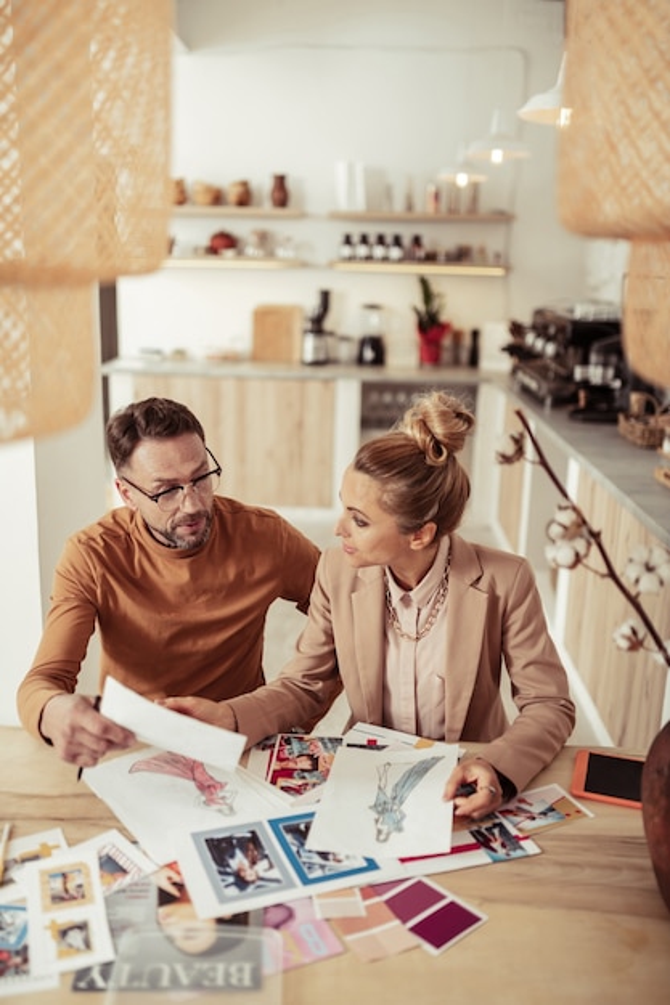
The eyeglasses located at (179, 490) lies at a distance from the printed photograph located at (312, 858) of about 0.75 meters.
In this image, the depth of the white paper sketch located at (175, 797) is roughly 1.84 meters.
